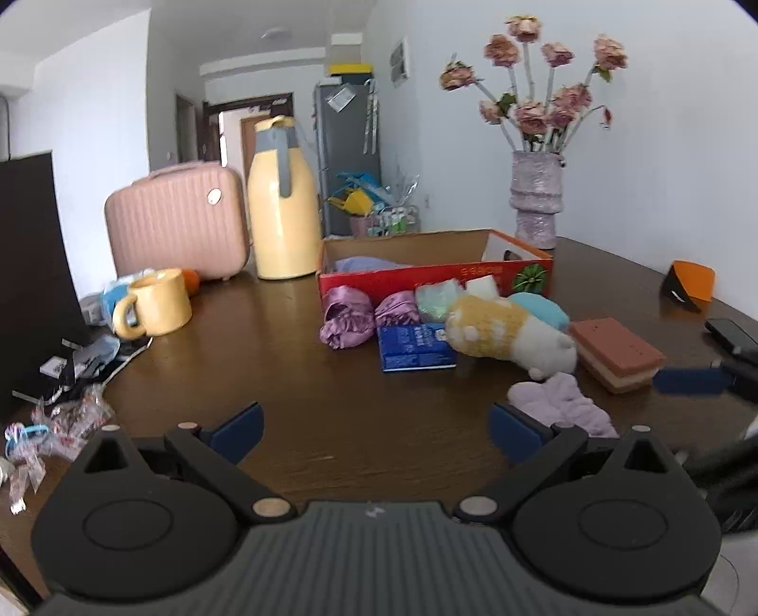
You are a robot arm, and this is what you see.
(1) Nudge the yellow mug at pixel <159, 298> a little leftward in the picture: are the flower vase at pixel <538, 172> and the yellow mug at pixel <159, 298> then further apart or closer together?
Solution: Further apart
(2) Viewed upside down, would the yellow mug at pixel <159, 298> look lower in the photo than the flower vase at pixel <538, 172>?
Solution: No
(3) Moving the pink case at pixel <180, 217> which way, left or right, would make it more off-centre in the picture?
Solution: Left
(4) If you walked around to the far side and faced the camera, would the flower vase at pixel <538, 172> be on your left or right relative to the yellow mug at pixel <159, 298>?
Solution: Left
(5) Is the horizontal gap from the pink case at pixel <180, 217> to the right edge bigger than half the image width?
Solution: Yes
